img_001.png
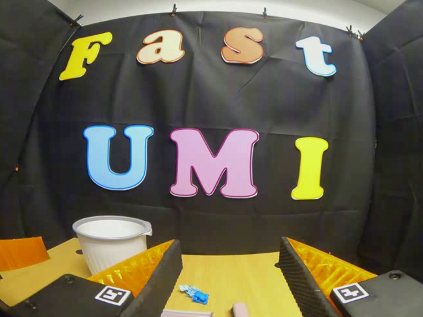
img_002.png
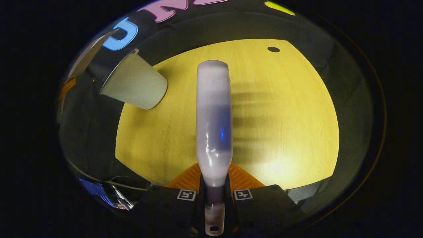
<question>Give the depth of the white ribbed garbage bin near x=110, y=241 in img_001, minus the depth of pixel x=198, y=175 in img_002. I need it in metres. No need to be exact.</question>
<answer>0.32m</answer>
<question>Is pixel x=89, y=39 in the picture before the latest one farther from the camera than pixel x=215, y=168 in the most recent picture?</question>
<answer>Yes</answer>
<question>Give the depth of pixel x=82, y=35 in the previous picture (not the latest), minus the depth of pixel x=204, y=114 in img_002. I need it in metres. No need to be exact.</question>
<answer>0.71m</answer>
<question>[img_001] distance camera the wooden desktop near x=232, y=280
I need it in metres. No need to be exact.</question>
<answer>~0.60m</answer>
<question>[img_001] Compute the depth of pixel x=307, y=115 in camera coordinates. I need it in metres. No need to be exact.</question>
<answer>~0.83m</answer>
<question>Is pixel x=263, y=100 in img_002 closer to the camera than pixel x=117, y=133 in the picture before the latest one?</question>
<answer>Yes</answer>
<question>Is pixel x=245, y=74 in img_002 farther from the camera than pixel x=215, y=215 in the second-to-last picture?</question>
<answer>No</answer>
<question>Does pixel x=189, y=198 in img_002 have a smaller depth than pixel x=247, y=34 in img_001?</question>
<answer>Yes</answer>
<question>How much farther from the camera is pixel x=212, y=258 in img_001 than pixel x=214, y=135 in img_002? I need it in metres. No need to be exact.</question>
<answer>0.69m</answer>
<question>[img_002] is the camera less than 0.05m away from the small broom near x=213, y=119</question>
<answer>No</answer>
